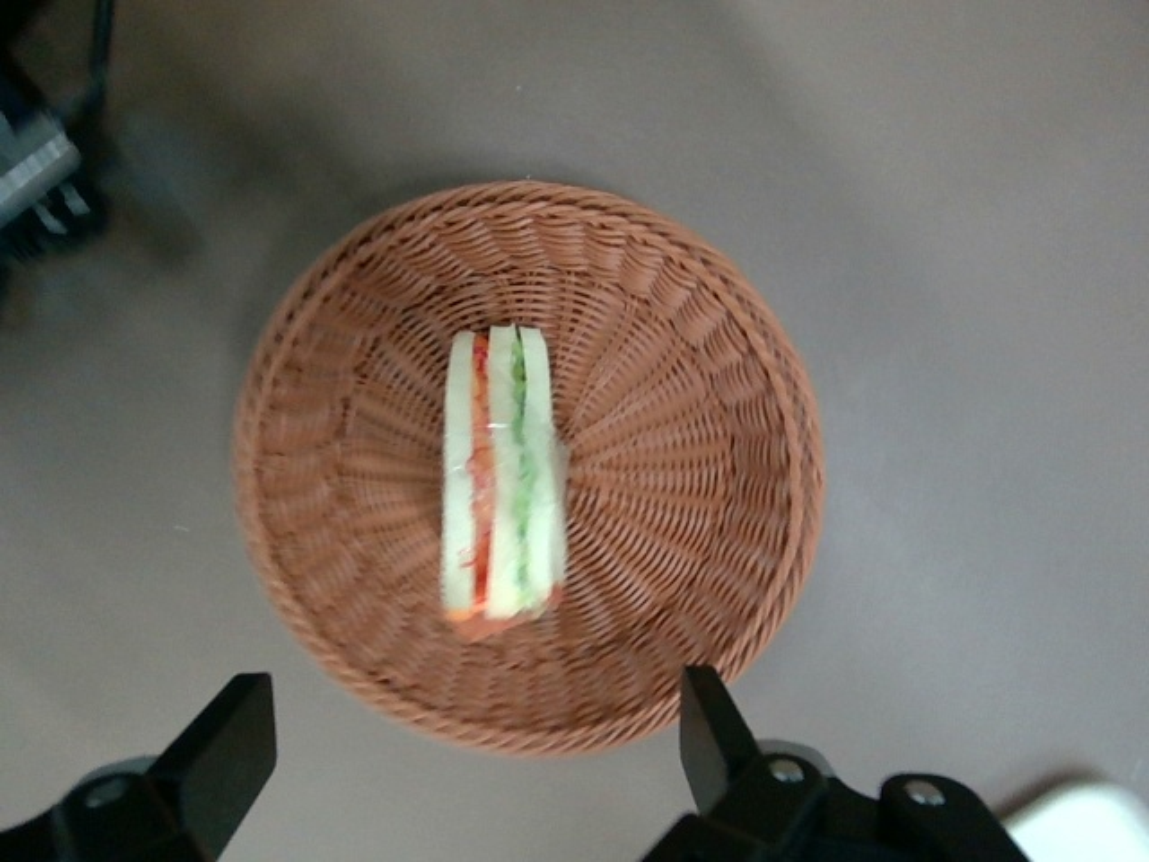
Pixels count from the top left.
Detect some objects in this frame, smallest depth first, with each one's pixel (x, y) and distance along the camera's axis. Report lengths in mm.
1. wrapped sandwich: [503, 519]; 292 mm
2. brown wicker basket: [686, 412]; 373 mm

